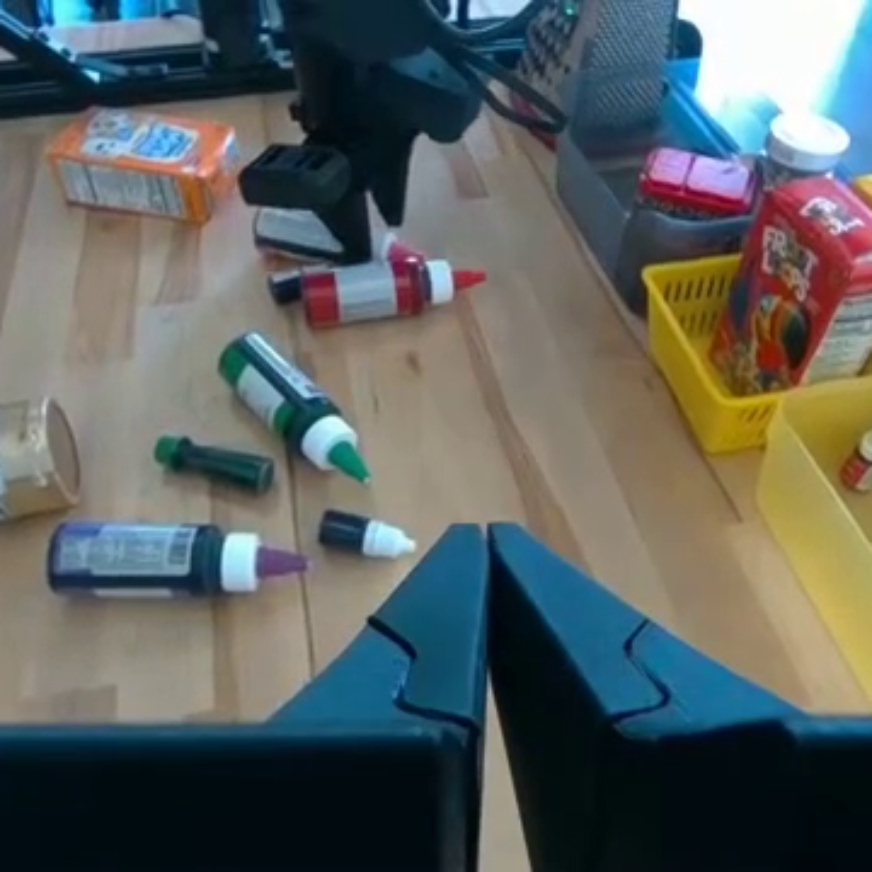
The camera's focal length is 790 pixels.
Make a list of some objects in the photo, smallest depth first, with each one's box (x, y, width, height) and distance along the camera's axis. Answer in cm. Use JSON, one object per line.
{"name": "small green bottle", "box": [153, 436, 121, 58], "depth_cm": 41.4}
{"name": "small green bottle", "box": [218, 332, 153, 150], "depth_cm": 43.2}
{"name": "red food box", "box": [639, 148, 117, 70], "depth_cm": 46.5}
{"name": "orange box", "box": [46, 109, 194, 114], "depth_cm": 56.2}

